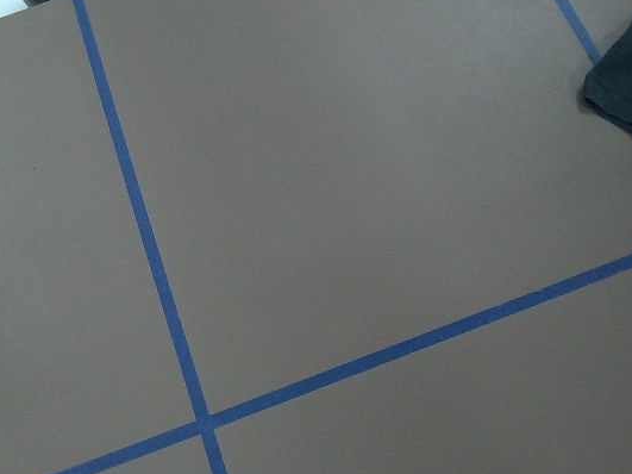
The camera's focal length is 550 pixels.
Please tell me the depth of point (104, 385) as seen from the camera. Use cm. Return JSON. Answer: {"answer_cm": 41.0}
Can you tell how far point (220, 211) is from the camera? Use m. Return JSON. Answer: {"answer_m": 0.445}
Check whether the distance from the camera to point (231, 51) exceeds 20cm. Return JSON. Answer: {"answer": true}
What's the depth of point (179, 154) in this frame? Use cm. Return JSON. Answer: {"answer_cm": 45.9}
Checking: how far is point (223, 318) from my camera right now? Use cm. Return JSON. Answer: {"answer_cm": 42.2}
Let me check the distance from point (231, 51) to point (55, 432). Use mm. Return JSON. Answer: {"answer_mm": 339}
